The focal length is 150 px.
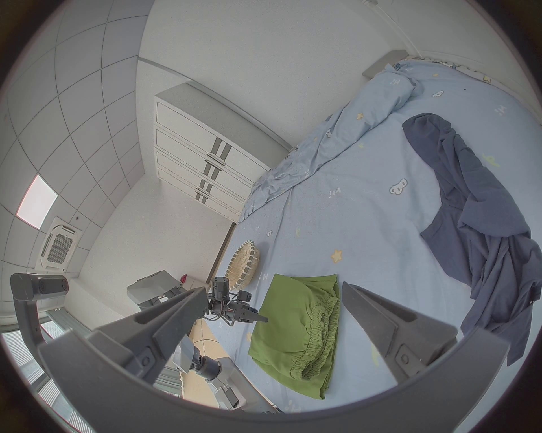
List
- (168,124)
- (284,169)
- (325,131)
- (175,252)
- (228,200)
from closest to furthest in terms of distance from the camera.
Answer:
(325,131) < (284,169) < (168,124) < (228,200) < (175,252)

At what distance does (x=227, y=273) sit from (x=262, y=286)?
313mm

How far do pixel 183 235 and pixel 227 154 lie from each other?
261.6 cm

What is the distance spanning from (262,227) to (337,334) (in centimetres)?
71.8

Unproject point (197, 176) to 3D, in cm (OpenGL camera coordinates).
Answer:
(-103.6, 58.8, -191.9)

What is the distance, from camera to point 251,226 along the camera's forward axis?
111.5cm

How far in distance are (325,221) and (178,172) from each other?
2.297 m

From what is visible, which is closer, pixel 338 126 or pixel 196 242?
pixel 338 126

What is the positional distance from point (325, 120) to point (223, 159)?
3.873 feet

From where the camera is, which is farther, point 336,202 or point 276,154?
point 276,154

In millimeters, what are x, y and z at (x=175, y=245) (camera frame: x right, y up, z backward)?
(-2251, -658, -3064)

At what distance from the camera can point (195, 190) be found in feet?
7.388

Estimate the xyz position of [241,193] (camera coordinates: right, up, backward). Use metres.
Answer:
(-0.403, 0.324, -1.988)

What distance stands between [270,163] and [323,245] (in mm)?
1290

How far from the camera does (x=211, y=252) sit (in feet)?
11.066

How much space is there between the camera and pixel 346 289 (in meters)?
0.083

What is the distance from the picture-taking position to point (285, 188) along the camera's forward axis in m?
0.893

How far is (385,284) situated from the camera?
0.218 meters

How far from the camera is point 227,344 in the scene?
0.516 metres

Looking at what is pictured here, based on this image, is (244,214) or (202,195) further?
(202,195)

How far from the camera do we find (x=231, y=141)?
1333 mm

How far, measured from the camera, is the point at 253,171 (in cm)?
159.9

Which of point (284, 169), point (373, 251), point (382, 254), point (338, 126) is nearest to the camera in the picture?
point (382, 254)
